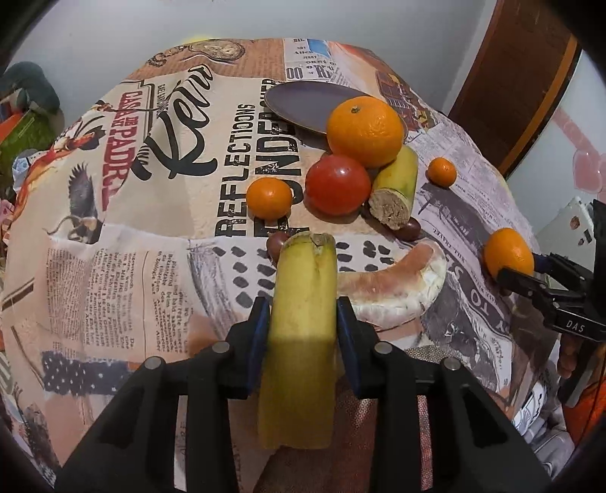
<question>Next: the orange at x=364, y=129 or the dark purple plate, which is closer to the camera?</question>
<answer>The closer one is the orange.</answer>
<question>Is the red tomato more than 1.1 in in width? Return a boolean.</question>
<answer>true</answer>
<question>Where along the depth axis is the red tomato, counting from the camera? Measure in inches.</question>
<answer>The red tomato sits about 6.3 in away.</answer>
